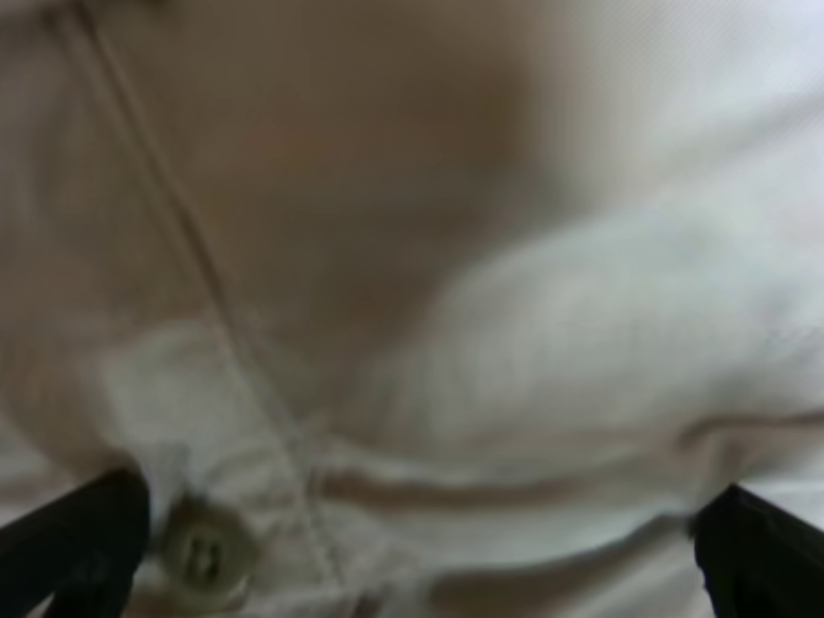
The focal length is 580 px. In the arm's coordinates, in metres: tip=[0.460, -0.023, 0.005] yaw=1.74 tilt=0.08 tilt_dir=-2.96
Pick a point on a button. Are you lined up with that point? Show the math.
Button: pixel (206, 551)
Spot straight below the gripper: (422, 494)
Gap right in the picture ≈ -0.039 m
Gap up in the picture ≈ -0.013 m
Picture right, in the arm's axes = (cos(yaw), sin(yaw)) = (cos(1.74), sin(1.74)) = (-0.168, 0.986)
Picture up, in the arm's axes = (-sin(yaw), cos(yaw)) = (-0.986, -0.168)
Move = gap right · picture right + gap up · picture up = -0.039 · (-0.168, 0.986) + (-0.013) · (-0.986, -0.168) = (0.019, -0.036) m
Goal = tip + move = (0.460, -0.023) + (0.019, -0.036) = (0.479, -0.059) m
Distance to move = √(0.019² + (-0.036)²) = 0.041 m
Lined up (within 0.02 m)? 0.041 ≥ 0.02, so no
